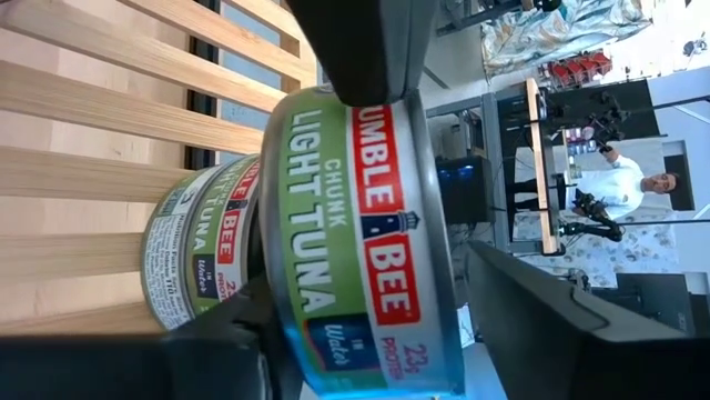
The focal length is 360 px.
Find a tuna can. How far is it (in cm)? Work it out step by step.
Pixel: (351, 216)
Opposite edges: (265, 259), (445, 232)
Apparent size = sqrt((445 - 265)^2 + (259 - 232)^2) = 182 px
Physical size: about 4.0 cm
Depth = focal length * physical size / apparent size = 360 * 4.0 / 182 = 7.9 cm
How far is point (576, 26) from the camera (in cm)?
382.6
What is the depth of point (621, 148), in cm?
327.2
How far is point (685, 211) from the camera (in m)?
3.087
